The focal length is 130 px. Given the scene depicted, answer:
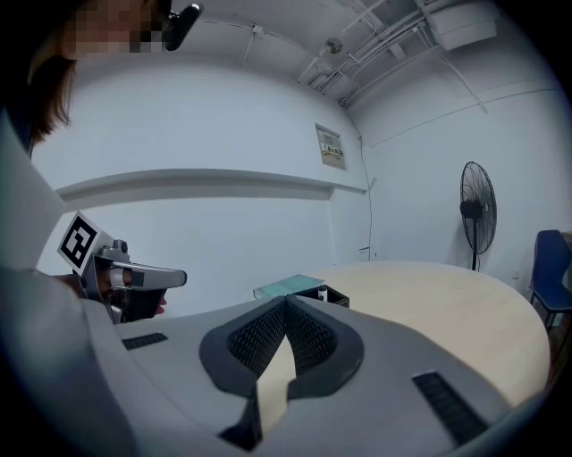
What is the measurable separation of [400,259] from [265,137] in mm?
1990

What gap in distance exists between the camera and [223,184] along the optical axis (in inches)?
37.84

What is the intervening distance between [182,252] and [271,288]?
72.3cm

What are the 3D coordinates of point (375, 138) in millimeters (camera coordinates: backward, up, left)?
(-1454, 1230, -1229)

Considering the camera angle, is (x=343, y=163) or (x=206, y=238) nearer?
(x=206, y=238)

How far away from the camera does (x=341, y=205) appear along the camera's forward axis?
1448mm

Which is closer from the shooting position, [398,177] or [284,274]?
[284,274]

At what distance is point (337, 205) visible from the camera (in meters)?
1.410

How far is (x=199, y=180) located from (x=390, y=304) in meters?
1.262

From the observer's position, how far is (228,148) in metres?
0.844

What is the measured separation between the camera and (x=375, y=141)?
146.5 centimetres

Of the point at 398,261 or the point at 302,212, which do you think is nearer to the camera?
the point at 398,261

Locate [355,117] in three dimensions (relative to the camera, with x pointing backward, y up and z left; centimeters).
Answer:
(-163.5, 174.9, -108.5)

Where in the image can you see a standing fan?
(477,211)

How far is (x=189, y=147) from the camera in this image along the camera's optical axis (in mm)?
716

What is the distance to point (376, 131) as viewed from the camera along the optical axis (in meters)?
1.416

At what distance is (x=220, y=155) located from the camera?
2.677 feet

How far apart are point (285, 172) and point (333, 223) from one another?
0.787 meters
